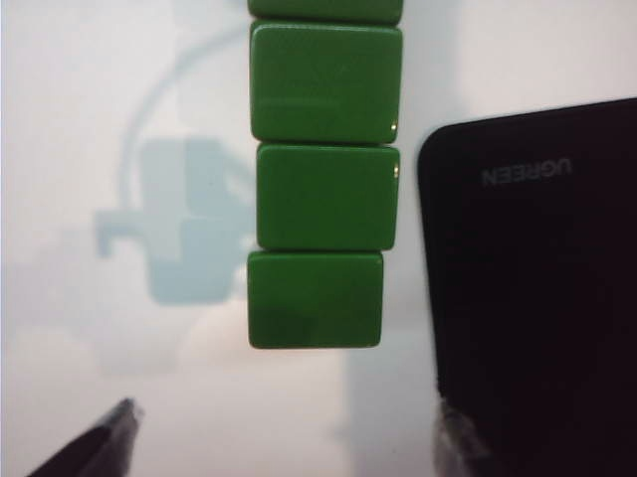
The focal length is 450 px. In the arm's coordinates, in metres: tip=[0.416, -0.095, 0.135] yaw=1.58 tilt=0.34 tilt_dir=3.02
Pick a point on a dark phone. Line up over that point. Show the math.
Dark phone: pixel (530, 194)
Where the gripper would land: (291, 329)
Error right in the image: about 0.094 m
Error up in the image: about 0.043 m
Image right, in the arm's axes = (cos(yaw), sin(yaw)) = (cos(1.58), sin(1.58)) = (-0.009, 1.000)
Image up, in the arm's axes = (-sin(yaw), cos(yaw)) = (-1.000, -0.009)
Move = error right * image right + error up * image up = 0.094 * (-0.009, 1.000) + 0.043 * (-1.000, -0.009) = (-0.044, 0.094) m
Target = tip + move = (0.416, -0.095) + (-0.044, 0.094) = (0.372, -0.001) m
Length of the move = sqrt((-0.044)^2 + 0.094^2) = 0.104 m
Lined up already (within 0.02 m)? 0.104 >= 0.02, so no
